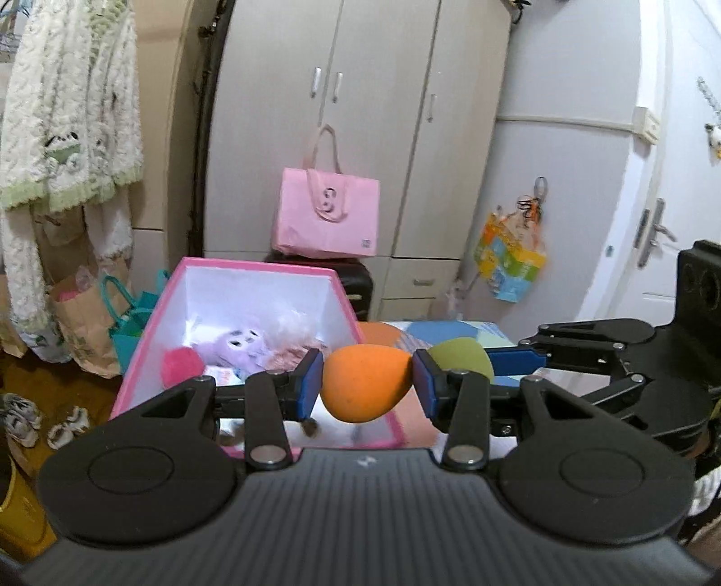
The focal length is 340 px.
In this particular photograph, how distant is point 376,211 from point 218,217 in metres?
0.516

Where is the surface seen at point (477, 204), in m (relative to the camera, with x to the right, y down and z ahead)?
(0.479, -0.313, 1.350)

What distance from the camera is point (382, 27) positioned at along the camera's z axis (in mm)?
896

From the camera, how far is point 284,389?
0.108m

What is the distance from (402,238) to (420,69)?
64.3 cm

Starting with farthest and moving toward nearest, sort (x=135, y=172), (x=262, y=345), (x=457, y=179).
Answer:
(x=457, y=179) → (x=135, y=172) → (x=262, y=345)

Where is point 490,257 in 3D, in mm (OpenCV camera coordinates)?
(431, -72, 1096)

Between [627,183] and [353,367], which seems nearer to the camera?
[353,367]

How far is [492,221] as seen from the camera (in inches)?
43.70

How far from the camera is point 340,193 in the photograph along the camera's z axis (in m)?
1.029

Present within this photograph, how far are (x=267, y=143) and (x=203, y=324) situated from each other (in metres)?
0.730

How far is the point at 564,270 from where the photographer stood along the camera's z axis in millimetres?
893

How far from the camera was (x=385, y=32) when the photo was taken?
907mm

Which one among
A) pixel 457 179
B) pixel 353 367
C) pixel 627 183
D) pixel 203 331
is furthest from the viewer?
pixel 457 179

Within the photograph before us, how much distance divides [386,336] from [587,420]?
1.542 feet

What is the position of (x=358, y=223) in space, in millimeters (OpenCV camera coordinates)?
(-21, -172, 1046)

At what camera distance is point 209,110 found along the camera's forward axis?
3.003 feet

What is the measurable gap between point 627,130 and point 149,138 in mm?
1464

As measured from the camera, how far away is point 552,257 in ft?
3.098

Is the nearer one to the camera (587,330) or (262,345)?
(587,330)

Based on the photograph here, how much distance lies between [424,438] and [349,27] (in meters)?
1.127

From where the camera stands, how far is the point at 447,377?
0.366 feet
